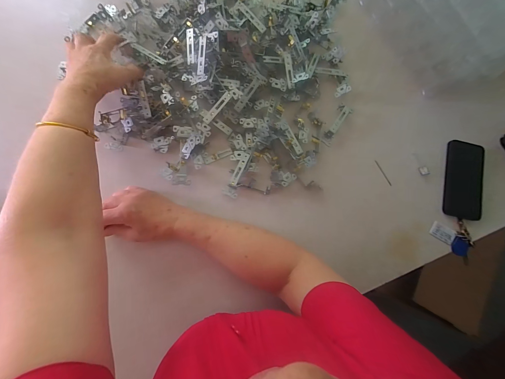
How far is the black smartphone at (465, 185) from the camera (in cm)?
45.4
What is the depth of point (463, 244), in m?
0.43
